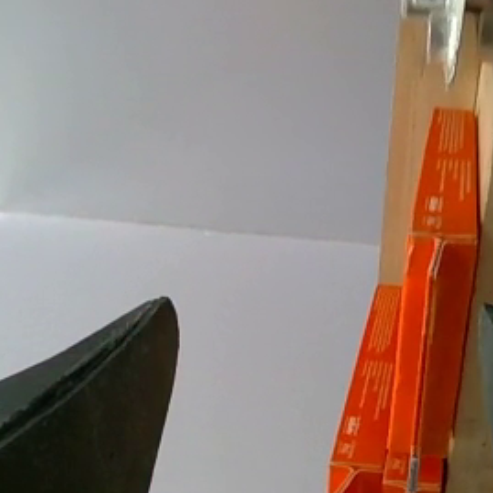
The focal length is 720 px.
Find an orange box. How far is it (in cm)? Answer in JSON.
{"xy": [361, 444], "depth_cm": 31.9}
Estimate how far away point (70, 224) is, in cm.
77.7
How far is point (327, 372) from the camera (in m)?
0.666
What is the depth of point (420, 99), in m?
0.440
